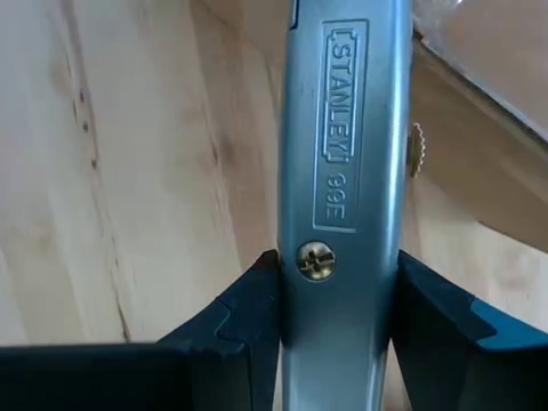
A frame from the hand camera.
**Camera-to-spot at column 338, row 168 range? Give it in inches.**
That's 3.3 inches.

**Figure out whether the spot at column 363, row 39 or the spot at column 259, row 208 is nearer the camera.**
The spot at column 363, row 39, it seems.

**camera to the spot at column 497, row 287 distance pls
Give it in inches.**
Roughly 10.1 inches from the viewpoint.

**State how much farther from the camera the spot at column 58, row 137 is than the spot at column 352, row 54. Give it in inches.**
Approximately 7.8 inches.

**Let me know the depth of the spot at column 58, row 69. Give it in inches.**
I'd estimate 10.7 inches.

